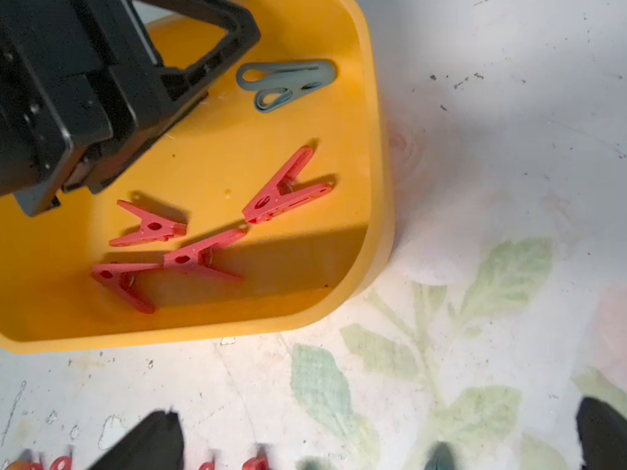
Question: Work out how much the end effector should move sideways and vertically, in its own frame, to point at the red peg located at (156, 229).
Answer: Left by 0.146 m, down by 0.061 m

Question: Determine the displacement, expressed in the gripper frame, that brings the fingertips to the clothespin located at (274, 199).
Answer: Left by 0.058 m, down by 0.029 m, forward by 0.158 m

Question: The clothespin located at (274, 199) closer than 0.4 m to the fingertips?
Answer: Yes

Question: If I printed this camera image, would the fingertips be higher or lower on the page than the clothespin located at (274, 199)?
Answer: Lower

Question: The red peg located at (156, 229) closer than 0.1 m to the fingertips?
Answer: No

